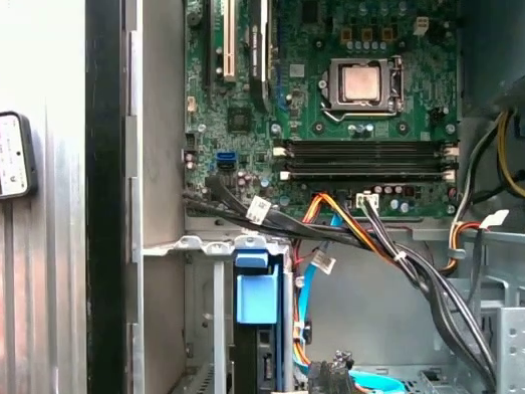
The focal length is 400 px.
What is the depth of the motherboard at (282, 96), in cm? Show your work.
Physical size ≈ 24.3 cm
Edges: (186, 96), (456, 96)
Apparent size = 456 - 186 = 270 px
Depth = focal length · physical size / apparent size = 400 · 24.3 / 270 = 36.0 cm
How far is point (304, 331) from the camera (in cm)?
33.1
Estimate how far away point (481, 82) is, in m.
0.331
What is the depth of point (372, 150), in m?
0.351
